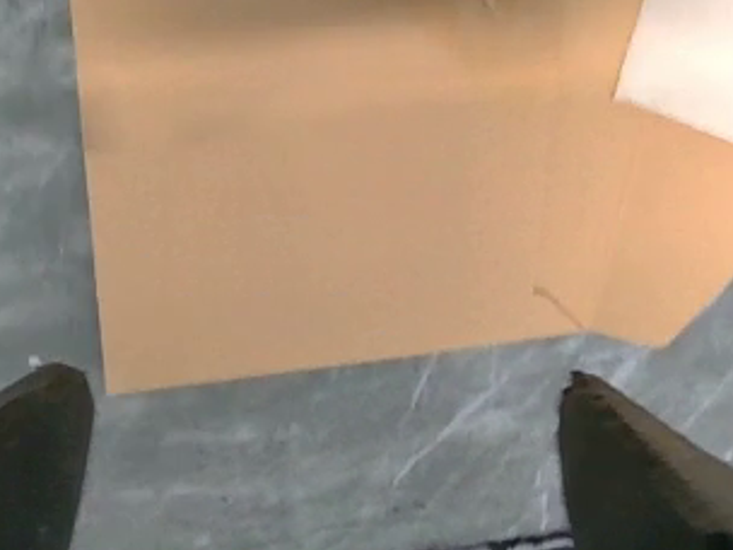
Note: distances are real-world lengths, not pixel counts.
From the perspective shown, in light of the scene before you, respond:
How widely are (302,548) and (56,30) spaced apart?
155 millimetres

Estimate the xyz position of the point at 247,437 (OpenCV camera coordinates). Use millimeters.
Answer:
(-27, 37, 238)

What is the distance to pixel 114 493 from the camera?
0.238 metres

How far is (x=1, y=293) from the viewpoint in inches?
7.67

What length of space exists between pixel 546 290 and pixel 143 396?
0.091m

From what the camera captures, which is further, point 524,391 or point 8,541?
point 524,391

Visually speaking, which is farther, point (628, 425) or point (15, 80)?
point (15, 80)

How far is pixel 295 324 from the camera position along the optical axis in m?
0.220

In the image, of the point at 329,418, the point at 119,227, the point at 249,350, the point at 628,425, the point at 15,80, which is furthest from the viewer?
the point at 329,418

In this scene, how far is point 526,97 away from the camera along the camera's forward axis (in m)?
0.197

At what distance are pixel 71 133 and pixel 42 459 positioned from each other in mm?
70

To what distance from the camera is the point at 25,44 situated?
0.545ft

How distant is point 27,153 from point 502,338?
11.3cm

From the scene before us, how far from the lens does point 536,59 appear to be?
192 mm

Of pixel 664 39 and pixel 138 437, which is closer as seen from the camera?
pixel 664 39

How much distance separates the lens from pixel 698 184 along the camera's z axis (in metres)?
0.223

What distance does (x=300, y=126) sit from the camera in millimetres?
189

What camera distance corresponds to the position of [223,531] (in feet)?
0.845

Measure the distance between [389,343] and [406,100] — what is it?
0.062m

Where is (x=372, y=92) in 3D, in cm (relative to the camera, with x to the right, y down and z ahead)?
(0.1, -3.3, 18.9)

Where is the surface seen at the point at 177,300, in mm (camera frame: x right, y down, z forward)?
(-38, 5, 207)

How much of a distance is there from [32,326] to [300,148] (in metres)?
0.063

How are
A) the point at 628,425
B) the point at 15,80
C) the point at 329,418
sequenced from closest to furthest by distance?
the point at 628,425, the point at 15,80, the point at 329,418
